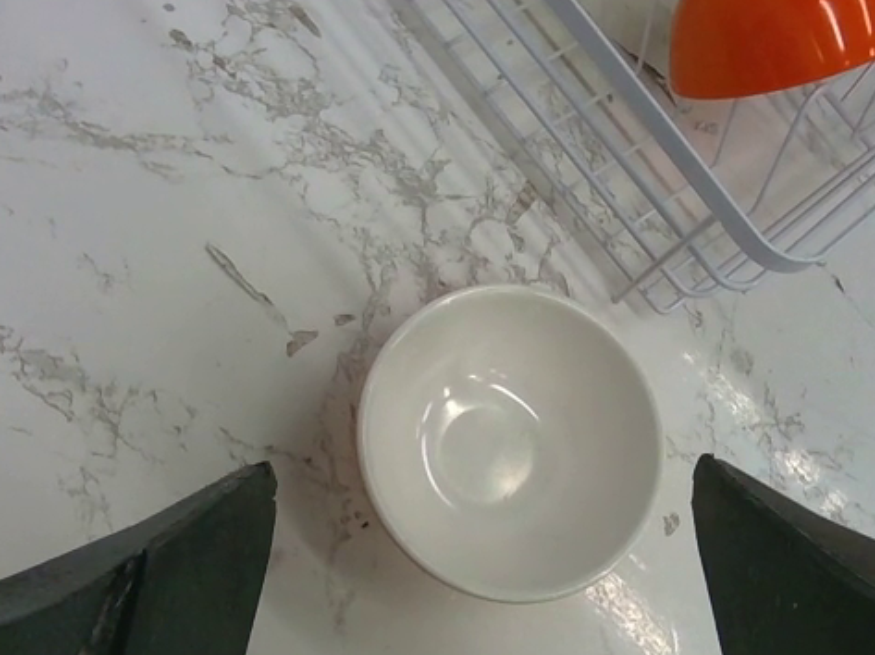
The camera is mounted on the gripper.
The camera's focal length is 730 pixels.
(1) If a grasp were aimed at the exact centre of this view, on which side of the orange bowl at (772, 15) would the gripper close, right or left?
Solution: left
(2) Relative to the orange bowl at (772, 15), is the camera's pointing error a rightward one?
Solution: no
